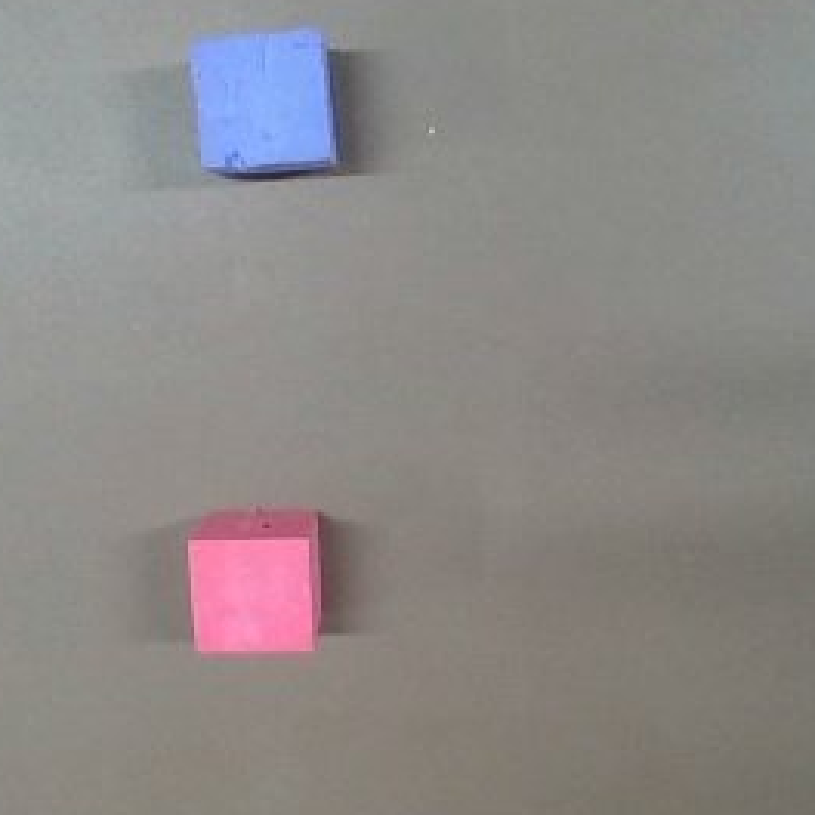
Should a planner that only sees the left half of the picture be able to grasp the purple cube at (x=257, y=81)?
=> yes
Turn the image a quarter turn counterclockwise. Which of the purple cube at (x=257, y=81) or the red-pink cube at (x=257, y=560) would then be further left?
=> the purple cube
Suppose another picture is butted against this photo's left edge. Is the purple cube at (x=257, y=81) nearer that shared border than the opposite edge?
=> yes
